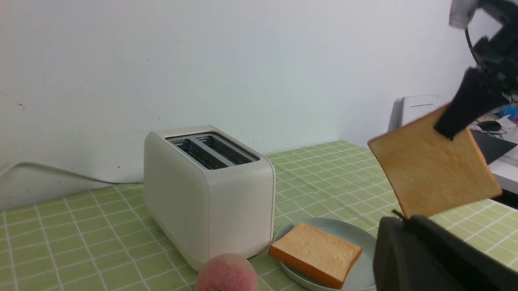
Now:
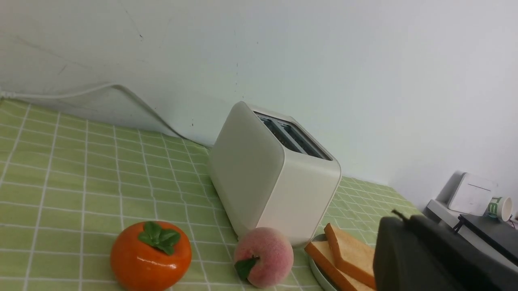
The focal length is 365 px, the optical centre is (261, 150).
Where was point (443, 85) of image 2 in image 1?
[350, 27]
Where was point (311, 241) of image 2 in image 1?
[271, 243]
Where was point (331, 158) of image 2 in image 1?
[258, 157]
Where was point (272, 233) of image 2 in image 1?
[224, 261]
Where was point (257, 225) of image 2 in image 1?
[210, 255]
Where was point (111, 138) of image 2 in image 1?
[35, 222]
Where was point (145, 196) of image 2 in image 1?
[87, 273]
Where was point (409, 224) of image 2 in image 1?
on the gripper
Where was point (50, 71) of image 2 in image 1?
out of view
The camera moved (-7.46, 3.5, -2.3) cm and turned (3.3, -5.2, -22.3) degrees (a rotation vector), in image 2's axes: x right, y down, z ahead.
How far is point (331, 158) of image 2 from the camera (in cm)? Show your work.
Same point in image 1: (258, 157)
Lens distortion: small
With the camera's turn undone = (258, 157) rotated by (-3.3, 5.2, 22.3) degrees = (284, 182)
Parallax in x = 284 − 331 = -47 px
Pixels from centre = 284 − 261 = 23 px
Depth = (focal length × move right − pixels from centre × move ahead) ÷ parallax = (365 × (-7.46) − 23 × (-2.3)) ÷ (-47) = (-2722.9 − (-52.9)) ÷ (-47) = -2670 ÷ (-47) = 56.8 cm
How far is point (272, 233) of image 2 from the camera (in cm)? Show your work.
Same point in image 1: (224, 261)
Lens distortion: small
With the camera's turn undone = (224, 261) rotated by (-3.3, 5.2, 22.3) degrees = (212, 266)
Parallax in x = 212 − 272 = -60 px
Pixels from centre = 212 − 261 = -49 px
Depth = (focal length × move right − pixels from centre × move ahead) ÷ parallax = (365 × (-7.46) − (-49) × (-2.3)) ÷ (-60) = (-2722.9 − 112.7) ÷ (-60) = -2835.6 ÷ (-60) = 47.3 cm
